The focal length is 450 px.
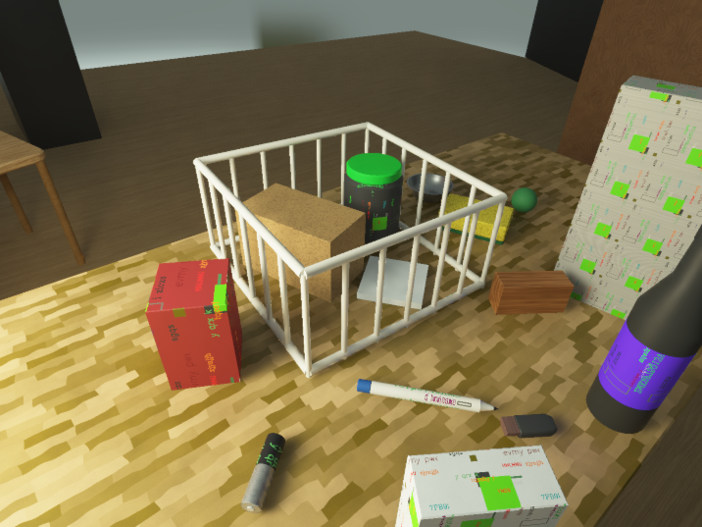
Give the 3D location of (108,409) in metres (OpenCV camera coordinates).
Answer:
(-0.246, 0.148, 0.466)

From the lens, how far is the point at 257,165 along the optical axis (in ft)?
8.355

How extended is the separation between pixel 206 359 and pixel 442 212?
1.231 feet

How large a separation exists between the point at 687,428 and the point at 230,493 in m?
1.383

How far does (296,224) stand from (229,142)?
2422 millimetres

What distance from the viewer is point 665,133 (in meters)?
0.462

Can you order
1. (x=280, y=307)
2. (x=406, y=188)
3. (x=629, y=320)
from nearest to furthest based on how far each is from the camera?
(x=629, y=320) < (x=280, y=307) < (x=406, y=188)

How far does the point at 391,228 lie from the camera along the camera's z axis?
67.6cm

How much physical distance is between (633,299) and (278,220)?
465 millimetres

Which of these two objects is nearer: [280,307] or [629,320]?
[629,320]

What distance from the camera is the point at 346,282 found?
454mm

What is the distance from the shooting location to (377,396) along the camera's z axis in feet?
1.585

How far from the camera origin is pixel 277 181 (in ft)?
7.873

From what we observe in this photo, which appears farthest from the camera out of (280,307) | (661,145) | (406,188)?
(406,188)

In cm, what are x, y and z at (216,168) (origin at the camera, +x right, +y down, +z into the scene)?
(-74.3, -52.5, 250.2)

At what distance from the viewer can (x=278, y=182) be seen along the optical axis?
7.845 feet

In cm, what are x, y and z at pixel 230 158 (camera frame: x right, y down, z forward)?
(-16.5, -14.5, 62.4)

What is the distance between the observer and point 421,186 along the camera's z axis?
66.7 cm

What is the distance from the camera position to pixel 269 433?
17.62 inches

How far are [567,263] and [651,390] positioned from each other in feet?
0.730

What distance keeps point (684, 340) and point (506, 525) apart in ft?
0.782
